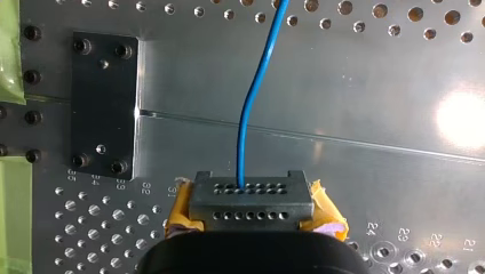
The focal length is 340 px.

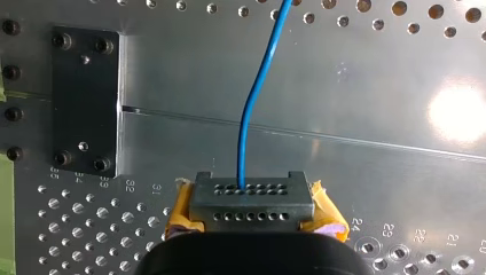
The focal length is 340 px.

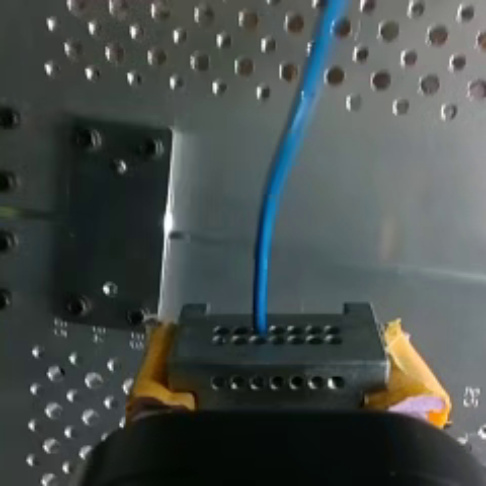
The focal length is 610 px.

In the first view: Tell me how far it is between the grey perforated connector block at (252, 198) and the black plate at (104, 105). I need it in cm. Approximately 16.8cm
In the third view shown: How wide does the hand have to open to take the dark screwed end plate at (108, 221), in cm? Approximately 5.2cm
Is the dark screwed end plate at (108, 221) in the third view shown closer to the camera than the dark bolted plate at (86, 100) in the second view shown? No
